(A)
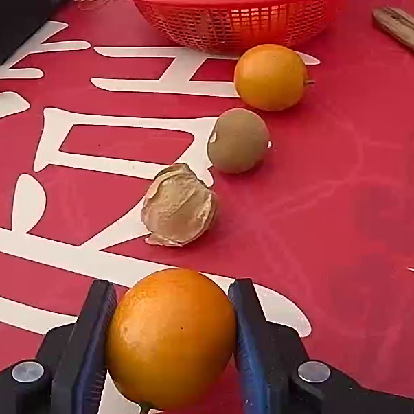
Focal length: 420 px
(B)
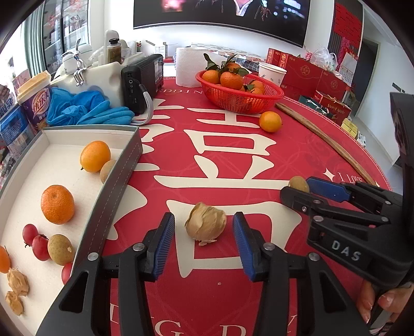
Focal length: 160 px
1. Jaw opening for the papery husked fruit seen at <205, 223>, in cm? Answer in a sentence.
The span of the papery husked fruit seen at <205, 223> from edge to edge is 2.7 cm.
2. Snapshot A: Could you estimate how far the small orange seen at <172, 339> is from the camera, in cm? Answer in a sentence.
The estimated depth of the small orange seen at <172, 339> from the camera is 9.3 cm.
